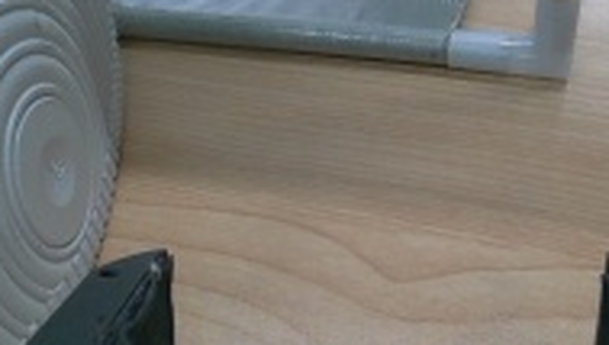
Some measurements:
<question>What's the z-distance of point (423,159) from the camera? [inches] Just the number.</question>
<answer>7.8</answer>
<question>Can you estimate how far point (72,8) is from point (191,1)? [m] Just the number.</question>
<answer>0.070</answer>
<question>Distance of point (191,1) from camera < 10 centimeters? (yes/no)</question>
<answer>no</answer>
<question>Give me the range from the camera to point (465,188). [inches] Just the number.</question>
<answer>7.4</answer>
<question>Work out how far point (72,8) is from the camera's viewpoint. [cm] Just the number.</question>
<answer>18.7</answer>
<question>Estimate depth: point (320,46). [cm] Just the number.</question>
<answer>23.1</answer>
